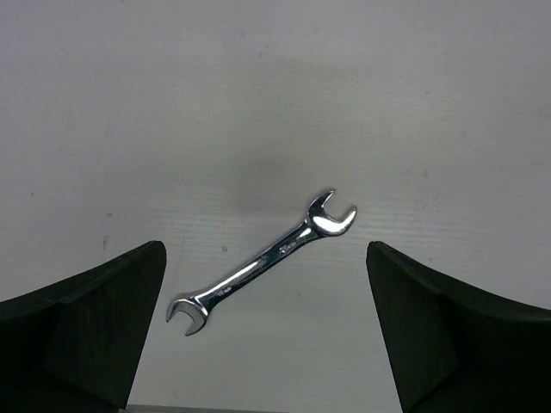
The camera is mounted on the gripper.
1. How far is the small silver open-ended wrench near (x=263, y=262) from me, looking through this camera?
Roughly 10.2 in.
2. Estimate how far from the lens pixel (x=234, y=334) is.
Roughly 10.7 in.
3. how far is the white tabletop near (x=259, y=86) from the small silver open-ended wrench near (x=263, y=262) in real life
Roughly 5.1 in.
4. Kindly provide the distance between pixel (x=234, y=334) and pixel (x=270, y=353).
Roughly 1.3 in.
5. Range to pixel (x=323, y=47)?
Roughly 9.0 in.
